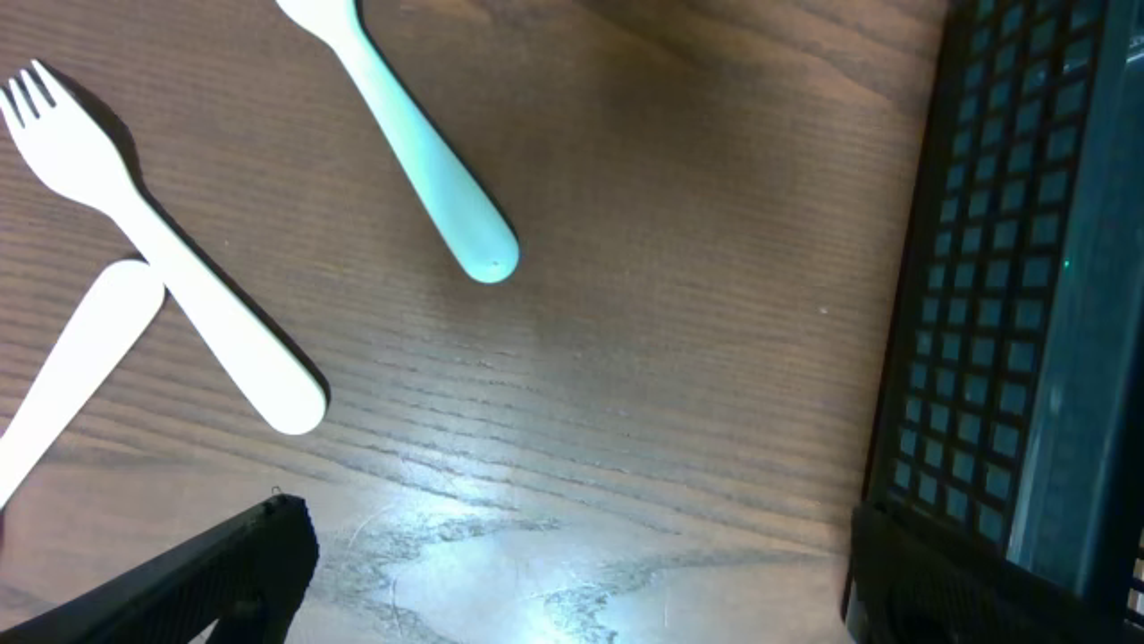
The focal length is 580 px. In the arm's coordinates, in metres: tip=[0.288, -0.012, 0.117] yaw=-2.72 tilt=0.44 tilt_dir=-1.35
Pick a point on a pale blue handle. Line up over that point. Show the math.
Pale blue handle: at (478, 235)
Going straight down, the gripper lands at: (542, 401)
Gap right in the picture ≈ -0.024 m
Gap up in the picture ≈ 0.062 m
Picture right, in the arm's axes = (cos(yaw), sin(yaw)) = (cos(-2.72), sin(-2.72)) = (-0.912, -0.409)
Picture up, in the arm's axes = (-sin(yaw), cos(yaw)) = (0.409, -0.912)
Move = gap right × picture right + gap up × picture up = -0.024 × (-0.912, -0.409) + 0.062 × (0.409, -0.912) = (0.047, -0.047) m
Goal = tip + move = (0.288, -0.012) + (0.047, -0.047) = (0.335, -0.059) m
Distance to move = √(0.047² + (-0.047)²) = 0.066 m
Lined up before the move (within 0.02 m)? 0.066 ≥ 0.02, so no
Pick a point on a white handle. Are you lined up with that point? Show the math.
White handle: at (117, 310)
Going straight down, the gripper lands at: (542, 401)
Gap right in the picture ≈ -0.154 m
Gap up in the picture ≈ 0.034 m
Picture right, in the arm's axes = (cos(yaw), sin(yaw)) = (cos(-2.72), sin(-2.72)) = (-0.912, -0.409)
Picture up, in the arm's axes = (-sin(yaw), cos(yaw)) = (0.409, -0.912)
Move = gap right × picture right + gap up × picture up = -0.154 × (-0.912, -0.409) + 0.034 × (0.409, -0.912) = (0.154, 0.032) m
Goal = tip + move = (0.288, -0.012) + (0.154, 0.032) = (0.442, 0.020) m
Distance to move = √(0.154² + 0.032²) = 0.157 m
Lined up (within 0.02 m)? 0.157 ≥ 0.02, so no
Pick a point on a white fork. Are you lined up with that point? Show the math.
White fork: at (65, 145)
Going straight down, the gripper lands at: (542, 401)
Gap right in the picture ≈ -0.166 m
Gap up in the picture ≈ 0.091 m
Picture right, in the arm's axes = (cos(yaw), sin(yaw)) = (cos(-2.72), sin(-2.72)) = (-0.912, -0.409)
Picture up, in the arm's axes = (-sin(yaw), cos(yaw)) = (0.409, -0.912)
Move = gap right × picture right + gap up × picture up = -0.166 × (-0.912, -0.409) + 0.091 × (0.409, -0.912) = (0.189, -0.015) m
Goal = tip + move = (0.288, -0.012) + (0.189, -0.015) = (0.477, -0.027) m
Distance to move = √(0.189² + (-0.015)²) = 0.190 m
Lined up (within 0.02 m)? 0.190 ≥ 0.02, so no
